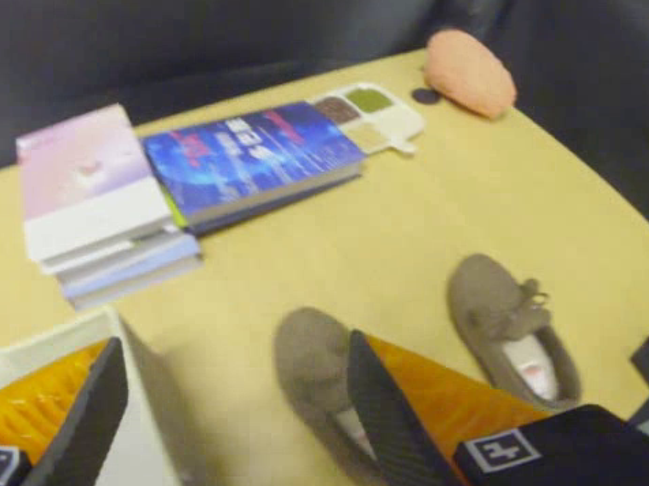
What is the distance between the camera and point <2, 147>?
about 66 centimetres
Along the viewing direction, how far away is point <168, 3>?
about 61 centimetres
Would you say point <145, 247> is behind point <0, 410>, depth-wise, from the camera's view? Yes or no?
yes
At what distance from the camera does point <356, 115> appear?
about 68 centimetres
